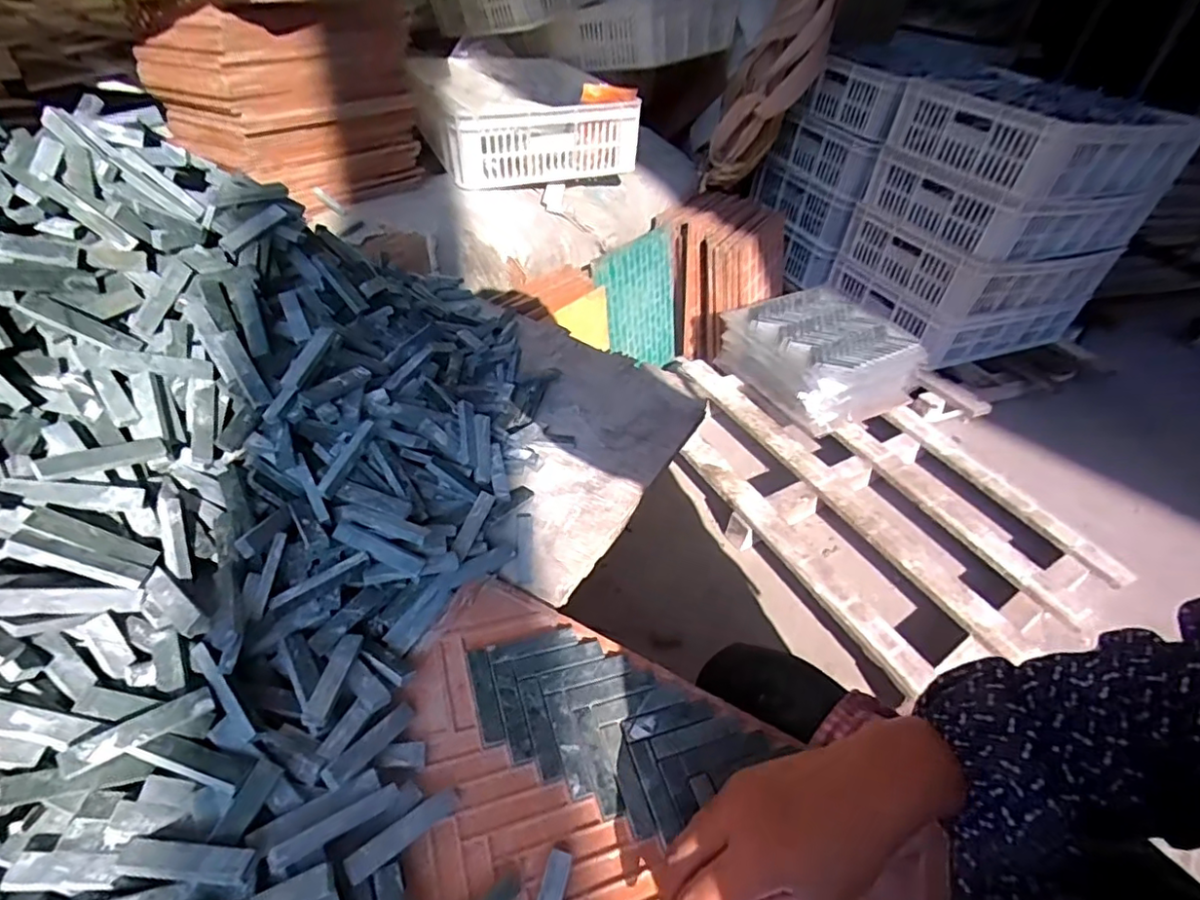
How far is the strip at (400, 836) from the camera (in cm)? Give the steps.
Endpoints: (347, 875), (456, 794)
True size ≈ 7.3 cm
Size in the image = sqrt((456 - 347)^2 + (875 - 794)^2) = 136 px
Focal length ≈ 590 px
Depth = focal length * true size / size in the image = 590 * 7.3 / 136 = 31.7 cm
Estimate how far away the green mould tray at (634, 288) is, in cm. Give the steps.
Endpoints: (652, 229), (658, 366)
True size ≈ 33.0 cm
Size in the image = sqrt((658 - 652)^2 + (366 - 229)^2) = 137 px
Depth = focal length * true size / size in the image = 590 * 33.0 / 137 = 142.1 cm
